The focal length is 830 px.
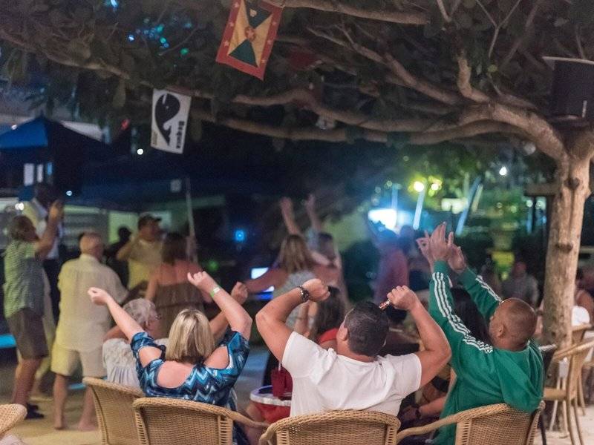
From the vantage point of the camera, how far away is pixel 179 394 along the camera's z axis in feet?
12.3

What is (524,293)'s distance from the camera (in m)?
10.5

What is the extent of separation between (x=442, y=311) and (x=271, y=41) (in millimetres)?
2712

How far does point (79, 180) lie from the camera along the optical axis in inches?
355

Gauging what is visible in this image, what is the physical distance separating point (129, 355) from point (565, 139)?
4.11 m

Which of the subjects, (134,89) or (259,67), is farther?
(134,89)

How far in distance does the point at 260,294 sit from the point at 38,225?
303cm

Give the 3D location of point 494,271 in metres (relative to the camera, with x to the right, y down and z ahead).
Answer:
(2.70, 0.68, 11.32)

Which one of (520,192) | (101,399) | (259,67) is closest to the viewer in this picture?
(101,399)

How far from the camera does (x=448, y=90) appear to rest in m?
7.03

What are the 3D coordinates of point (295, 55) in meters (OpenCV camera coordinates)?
(-0.02, -1.43, 7.07)

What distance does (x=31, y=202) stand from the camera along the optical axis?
7875 mm

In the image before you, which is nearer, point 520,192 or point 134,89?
point 134,89

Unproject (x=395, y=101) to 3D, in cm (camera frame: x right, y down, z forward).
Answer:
(87, -107, 730)

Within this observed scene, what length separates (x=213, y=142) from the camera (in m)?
9.91

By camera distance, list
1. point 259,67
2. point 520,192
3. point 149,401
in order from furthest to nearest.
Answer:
point 520,192 → point 259,67 → point 149,401

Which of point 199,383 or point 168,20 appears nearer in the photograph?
point 199,383

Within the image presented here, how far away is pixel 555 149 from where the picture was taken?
6832 mm

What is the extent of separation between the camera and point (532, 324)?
362cm

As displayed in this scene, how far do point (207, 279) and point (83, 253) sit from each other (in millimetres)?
3100

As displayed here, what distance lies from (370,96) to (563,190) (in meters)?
2.86

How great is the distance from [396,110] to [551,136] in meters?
1.70

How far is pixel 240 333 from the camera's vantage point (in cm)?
391
